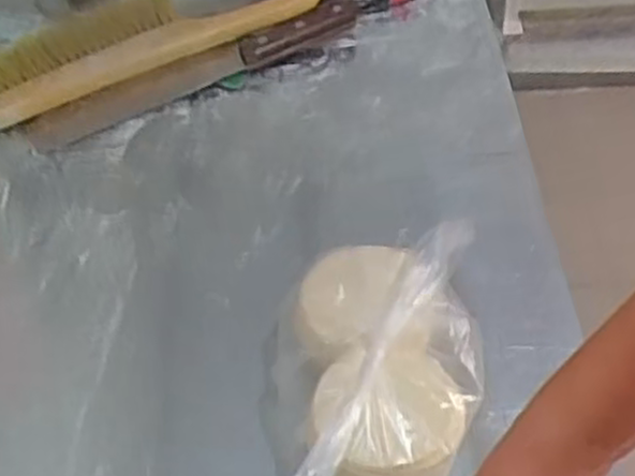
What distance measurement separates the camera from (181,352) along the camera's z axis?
24.19 inches

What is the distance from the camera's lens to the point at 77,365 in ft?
2.00

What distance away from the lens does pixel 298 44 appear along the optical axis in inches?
32.22

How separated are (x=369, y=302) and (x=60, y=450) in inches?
9.02

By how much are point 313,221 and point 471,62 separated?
0.26 meters

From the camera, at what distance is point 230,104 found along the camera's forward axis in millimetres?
773

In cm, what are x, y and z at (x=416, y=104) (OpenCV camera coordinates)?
(9.1, -12.2, 78.5)

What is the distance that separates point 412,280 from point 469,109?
25.6cm

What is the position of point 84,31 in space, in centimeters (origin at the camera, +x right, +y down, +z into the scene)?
(-21.7, -19.2, 80.7)

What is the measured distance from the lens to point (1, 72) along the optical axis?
771mm

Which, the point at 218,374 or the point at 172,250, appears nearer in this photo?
the point at 218,374

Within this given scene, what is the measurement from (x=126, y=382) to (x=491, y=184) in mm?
333

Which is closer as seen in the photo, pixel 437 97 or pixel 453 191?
pixel 453 191

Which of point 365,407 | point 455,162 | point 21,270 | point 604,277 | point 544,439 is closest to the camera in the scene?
point 544,439

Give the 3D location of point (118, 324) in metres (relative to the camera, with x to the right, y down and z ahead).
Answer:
(-0.145, 0.063, 0.626)

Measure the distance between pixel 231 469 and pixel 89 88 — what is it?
0.39 metres

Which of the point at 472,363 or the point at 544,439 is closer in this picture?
the point at 544,439

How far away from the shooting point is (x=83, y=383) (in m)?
0.60

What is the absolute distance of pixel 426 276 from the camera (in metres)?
0.57

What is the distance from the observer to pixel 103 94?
2.562ft

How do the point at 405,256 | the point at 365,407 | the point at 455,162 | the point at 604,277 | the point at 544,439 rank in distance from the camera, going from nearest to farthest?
the point at 544,439 < the point at 365,407 < the point at 405,256 < the point at 455,162 < the point at 604,277

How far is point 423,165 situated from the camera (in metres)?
0.73

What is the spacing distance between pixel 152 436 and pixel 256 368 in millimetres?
85
